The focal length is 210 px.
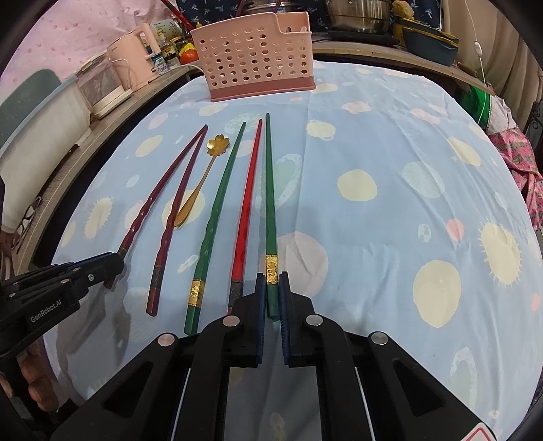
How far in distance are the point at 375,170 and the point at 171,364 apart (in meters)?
0.194

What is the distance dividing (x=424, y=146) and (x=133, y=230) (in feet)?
1.045

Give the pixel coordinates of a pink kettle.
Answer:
(136, 54)

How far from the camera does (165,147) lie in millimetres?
252

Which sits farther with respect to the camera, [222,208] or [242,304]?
[222,208]

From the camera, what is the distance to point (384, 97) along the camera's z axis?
24.8 centimetres

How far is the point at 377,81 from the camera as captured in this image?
290 millimetres

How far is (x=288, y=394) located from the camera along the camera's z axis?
0.092 meters

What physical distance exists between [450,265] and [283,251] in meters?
0.127

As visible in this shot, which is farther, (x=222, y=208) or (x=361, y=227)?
(x=222, y=208)

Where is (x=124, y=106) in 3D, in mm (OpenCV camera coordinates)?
(-388, -318, 379)

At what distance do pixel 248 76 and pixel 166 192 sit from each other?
0.756ft

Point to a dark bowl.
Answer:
[431,44]

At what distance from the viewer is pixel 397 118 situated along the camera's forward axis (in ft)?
0.687

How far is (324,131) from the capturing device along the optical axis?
0.207 metres

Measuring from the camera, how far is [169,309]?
0.131 metres

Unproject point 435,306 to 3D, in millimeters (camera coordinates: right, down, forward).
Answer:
(107, 51, 101)

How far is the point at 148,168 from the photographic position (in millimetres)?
234

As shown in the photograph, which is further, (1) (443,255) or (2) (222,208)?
(2) (222,208)
